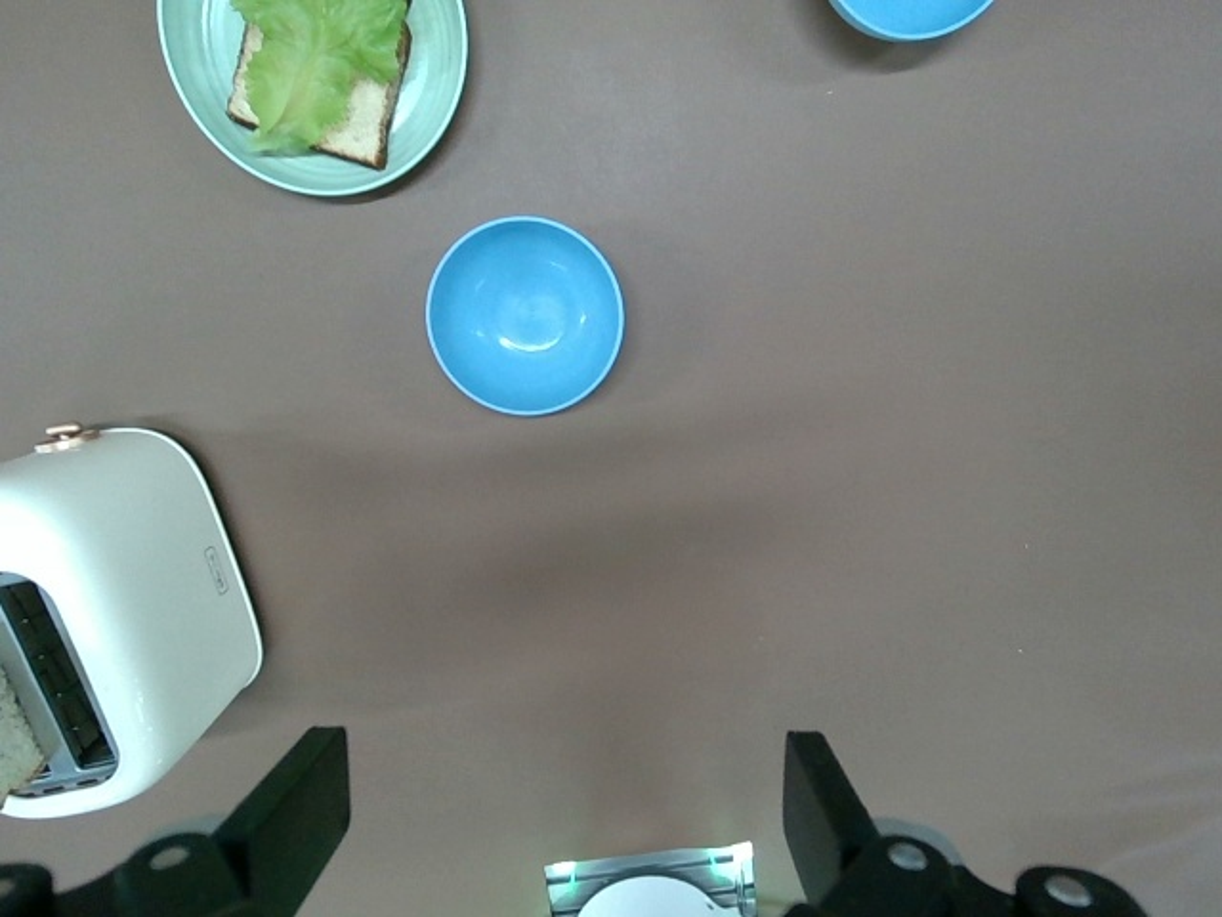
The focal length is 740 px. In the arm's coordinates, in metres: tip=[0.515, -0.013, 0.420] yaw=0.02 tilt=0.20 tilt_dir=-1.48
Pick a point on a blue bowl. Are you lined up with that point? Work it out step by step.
Blue bowl: pixel (524, 314)
Spot straight below the gripper: (593, 389)
Error right in the picture ~ -0.050 m
Error up in the picture ~ 0.060 m
Picture right, in the arm's axes = (cos(yaw), sin(yaw)) = (cos(0.02), sin(0.02)) = (1.000, 0.020)
Picture up, in the arm's axes = (-sin(yaw), cos(yaw)) = (-0.020, 1.000)
Move = error right * picture right + error up * picture up = -0.050 * (1.000, 0.020) + 0.060 * (-0.020, 1.000) = (-0.051, 0.059) m
Goal = tip + move = (0.515, -0.013) + (-0.051, 0.059) = (0.464, 0.046) m
Length of the move = sqrt((-0.051)**2 + 0.059**2) = 0.078 m
Lined up (within 0.02 m)? 0.078 >= 0.02, so no
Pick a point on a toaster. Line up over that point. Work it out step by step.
Toaster: pixel (128, 629)
Spot straight below the gripper: (593, 389)
Error right in the picture ~ -0.295 m
Error up in the picture ~ -0.116 m
Picture right, in the arm's axes = (cos(yaw), sin(yaw)) = (cos(0.02), sin(0.02)) = (1.000, 0.020)
Picture up, in the arm's axes = (-sin(yaw), cos(yaw)) = (-0.020, 1.000)
Move = error right * picture right + error up * picture up = -0.295 * (1.000, 0.020) + (-0.116) * (-0.020, 1.000) = (-0.293, -0.122) m
Goal = tip + move = (0.515, -0.013) + (-0.293, -0.122) = (0.222, -0.135) m
Length of the move = sqrt((-0.293)**2 + (-0.122)**2) = 0.317 m
Already lined up (within 0.02 m)? 0.317 >= 0.02, so no
